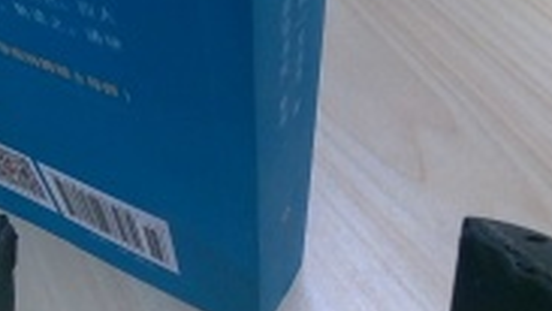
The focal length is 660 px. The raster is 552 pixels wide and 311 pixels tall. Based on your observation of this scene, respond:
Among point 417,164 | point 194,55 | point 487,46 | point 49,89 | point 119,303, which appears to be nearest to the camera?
point 194,55

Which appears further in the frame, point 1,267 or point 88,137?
point 88,137

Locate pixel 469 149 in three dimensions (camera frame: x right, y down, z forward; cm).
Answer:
(6.1, -0.1, 22.2)

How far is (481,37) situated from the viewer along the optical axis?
253 millimetres

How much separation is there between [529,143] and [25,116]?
157 millimetres

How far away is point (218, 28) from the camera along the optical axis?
100mm

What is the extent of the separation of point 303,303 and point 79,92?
9.4 cm

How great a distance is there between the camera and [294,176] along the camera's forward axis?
146 mm

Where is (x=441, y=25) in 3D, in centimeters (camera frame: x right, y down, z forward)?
(5.9, -4.7, 25.7)

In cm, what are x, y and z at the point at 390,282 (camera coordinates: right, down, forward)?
(3.2, 3.7, 19.3)

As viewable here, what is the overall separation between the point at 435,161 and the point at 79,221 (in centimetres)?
11.4

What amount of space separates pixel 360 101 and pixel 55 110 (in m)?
0.12

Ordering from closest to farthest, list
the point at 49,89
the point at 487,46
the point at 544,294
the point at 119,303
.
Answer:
the point at 544,294, the point at 49,89, the point at 119,303, the point at 487,46

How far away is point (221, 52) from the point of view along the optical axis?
10.3 cm

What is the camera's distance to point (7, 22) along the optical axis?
4.86 inches

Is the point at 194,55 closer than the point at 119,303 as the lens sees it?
Yes

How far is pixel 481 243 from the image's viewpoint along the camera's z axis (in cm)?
9.5

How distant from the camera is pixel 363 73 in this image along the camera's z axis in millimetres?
243

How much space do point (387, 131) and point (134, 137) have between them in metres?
0.11

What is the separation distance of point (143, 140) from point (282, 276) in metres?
0.06

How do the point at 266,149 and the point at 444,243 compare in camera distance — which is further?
the point at 444,243

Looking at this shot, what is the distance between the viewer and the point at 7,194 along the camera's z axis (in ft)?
0.64

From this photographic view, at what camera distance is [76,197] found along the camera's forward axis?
17.0 cm
